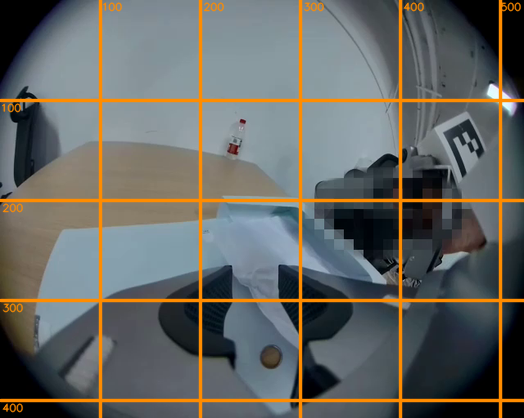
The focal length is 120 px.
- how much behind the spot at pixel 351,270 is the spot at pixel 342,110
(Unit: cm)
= 58.7
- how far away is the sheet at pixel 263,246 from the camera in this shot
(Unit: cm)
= 22.0
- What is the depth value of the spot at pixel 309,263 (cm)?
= 22.1
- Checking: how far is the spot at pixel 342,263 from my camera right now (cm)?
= 21.7
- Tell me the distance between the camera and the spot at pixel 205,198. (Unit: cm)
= 29.5
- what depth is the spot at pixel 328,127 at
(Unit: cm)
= 85.6
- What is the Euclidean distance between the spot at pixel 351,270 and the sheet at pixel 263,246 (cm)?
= 19.3
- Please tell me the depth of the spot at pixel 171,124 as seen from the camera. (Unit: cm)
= 46.6
